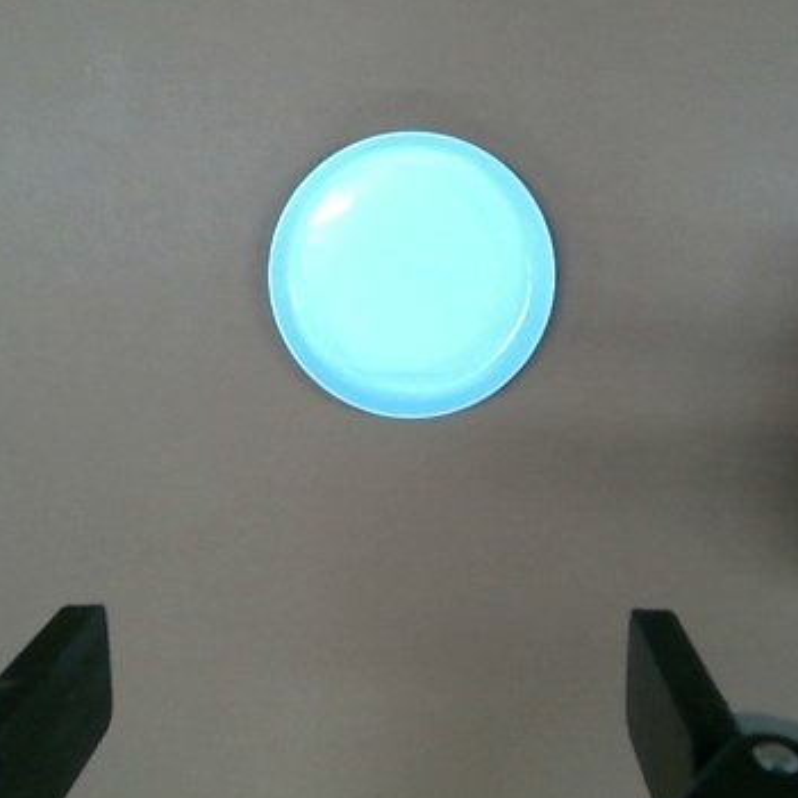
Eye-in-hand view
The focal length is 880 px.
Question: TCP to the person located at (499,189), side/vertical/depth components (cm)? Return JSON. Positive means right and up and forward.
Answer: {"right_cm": null, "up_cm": null, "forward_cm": null}

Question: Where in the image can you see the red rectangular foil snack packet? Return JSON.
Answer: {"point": null}

